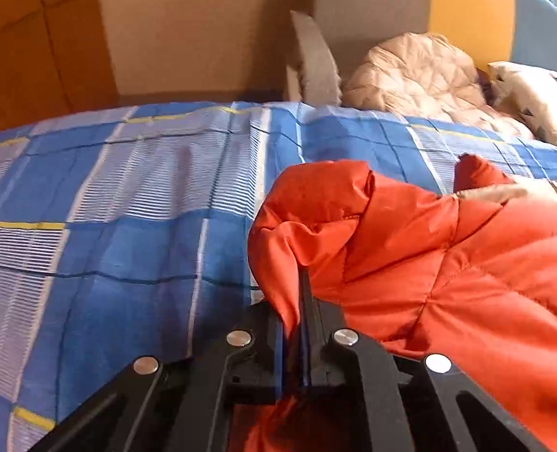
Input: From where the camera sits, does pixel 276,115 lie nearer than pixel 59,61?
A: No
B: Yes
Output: B: Yes
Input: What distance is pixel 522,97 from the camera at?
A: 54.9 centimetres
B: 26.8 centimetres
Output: A: 54.9 centimetres
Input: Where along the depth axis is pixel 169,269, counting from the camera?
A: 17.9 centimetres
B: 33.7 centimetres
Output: A: 17.9 centimetres
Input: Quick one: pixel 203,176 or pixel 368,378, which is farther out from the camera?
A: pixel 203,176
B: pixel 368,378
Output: A: pixel 203,176
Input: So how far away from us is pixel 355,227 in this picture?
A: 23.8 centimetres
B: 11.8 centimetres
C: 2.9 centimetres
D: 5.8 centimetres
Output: B: 11.8 centimetres
